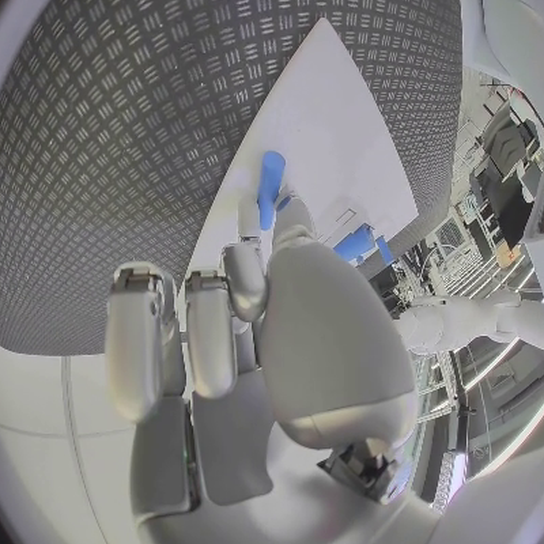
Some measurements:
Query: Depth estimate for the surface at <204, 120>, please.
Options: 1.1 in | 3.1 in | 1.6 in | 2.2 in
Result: 3.1 in
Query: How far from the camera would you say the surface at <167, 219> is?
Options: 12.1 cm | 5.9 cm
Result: 12.1 cm
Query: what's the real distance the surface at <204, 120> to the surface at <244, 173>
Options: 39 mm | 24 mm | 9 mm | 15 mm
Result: 39 mm
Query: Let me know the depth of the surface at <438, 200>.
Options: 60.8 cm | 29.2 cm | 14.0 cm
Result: 29.2 cm
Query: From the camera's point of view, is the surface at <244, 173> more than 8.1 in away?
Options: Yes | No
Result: No
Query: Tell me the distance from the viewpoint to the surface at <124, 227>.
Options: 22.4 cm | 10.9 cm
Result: 10.9 cm
